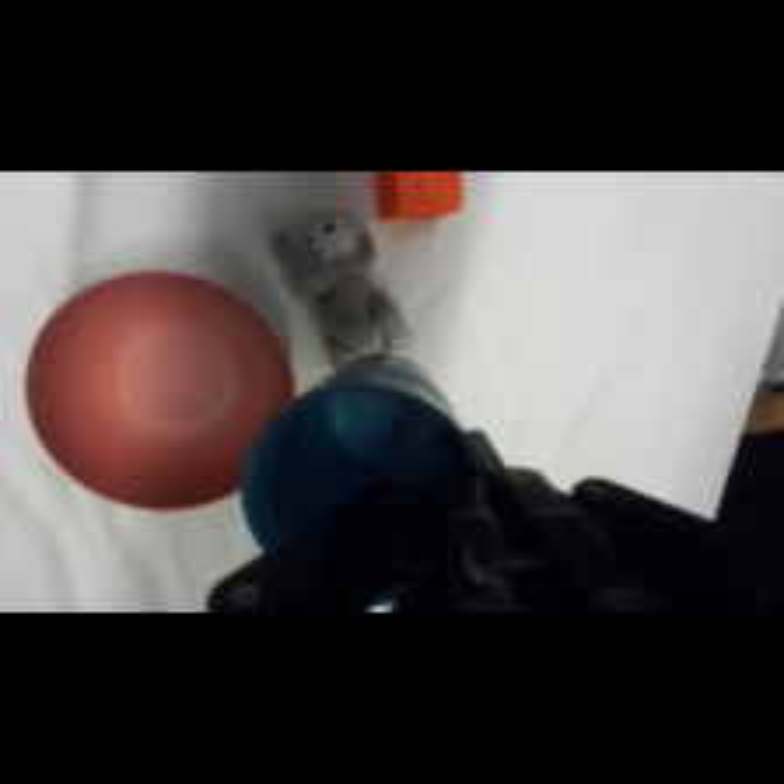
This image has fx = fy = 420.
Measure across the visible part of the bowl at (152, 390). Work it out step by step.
True span: about 16.9 cm
Edge pixels: (94, 487), (212, 289)
Span in the image = sqrt((212 - 94)^2 + (487 - 289)^2) = 230 px
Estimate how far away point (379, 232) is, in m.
0.377
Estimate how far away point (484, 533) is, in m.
0.088
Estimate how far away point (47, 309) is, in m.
0.316
